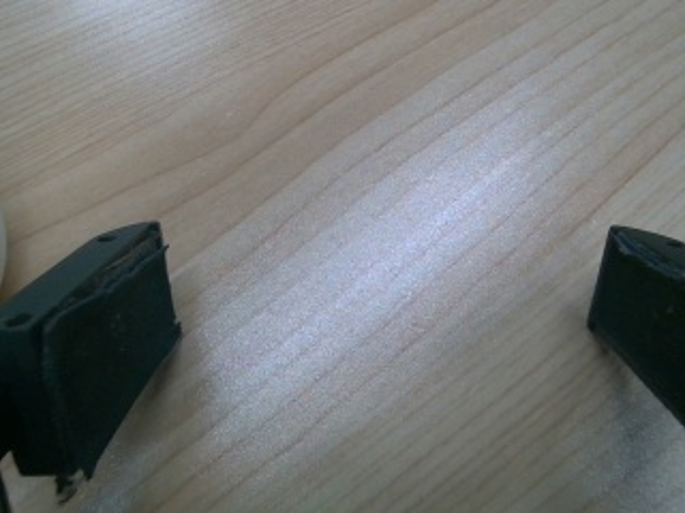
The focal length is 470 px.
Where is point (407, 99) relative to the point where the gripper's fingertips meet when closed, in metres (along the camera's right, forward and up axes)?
(0.006, 0.013, 0.044)

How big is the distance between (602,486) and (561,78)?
0.103 m

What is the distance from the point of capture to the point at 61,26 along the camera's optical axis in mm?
134

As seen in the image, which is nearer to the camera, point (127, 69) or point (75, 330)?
point (75, 330)

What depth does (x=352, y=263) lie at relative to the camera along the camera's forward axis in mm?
106

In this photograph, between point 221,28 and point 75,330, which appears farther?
point 221,28

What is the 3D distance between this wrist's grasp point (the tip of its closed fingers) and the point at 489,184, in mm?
32

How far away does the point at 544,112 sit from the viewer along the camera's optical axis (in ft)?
0.404

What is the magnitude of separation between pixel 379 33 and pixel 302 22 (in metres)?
0.023

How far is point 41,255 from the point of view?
0.347 ft

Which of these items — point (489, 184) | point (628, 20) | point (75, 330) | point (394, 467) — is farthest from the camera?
point (628, 20)

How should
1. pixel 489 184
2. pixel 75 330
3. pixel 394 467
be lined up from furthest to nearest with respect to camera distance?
pixel 489 184 → pixel 394 467 → pixel 75 330

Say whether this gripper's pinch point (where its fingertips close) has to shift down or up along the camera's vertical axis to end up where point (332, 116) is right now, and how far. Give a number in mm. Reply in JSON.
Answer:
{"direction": "up", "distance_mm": 39}

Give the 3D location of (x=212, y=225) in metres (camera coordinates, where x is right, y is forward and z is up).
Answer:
(-0.030, 0.109, 0.007)

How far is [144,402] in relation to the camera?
0.094m

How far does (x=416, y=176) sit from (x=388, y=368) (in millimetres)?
48

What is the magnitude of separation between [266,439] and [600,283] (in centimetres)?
7.1

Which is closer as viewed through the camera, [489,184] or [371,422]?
[371,422]

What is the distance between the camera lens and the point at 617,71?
0.129 meters

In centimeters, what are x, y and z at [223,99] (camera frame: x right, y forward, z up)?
(-3.2, 12.4, 4.2)

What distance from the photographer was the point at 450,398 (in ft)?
0.310

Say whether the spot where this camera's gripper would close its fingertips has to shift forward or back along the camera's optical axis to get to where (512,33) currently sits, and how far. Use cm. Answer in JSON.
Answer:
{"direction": "forward", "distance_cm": 2.3}

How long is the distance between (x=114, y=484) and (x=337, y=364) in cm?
4.8

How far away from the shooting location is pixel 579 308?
102 mm

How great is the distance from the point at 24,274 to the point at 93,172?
0.094 feet

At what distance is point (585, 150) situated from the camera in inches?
4.67

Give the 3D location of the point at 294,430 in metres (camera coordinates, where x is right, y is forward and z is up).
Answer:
(-0.009, 0.092, -0.034)
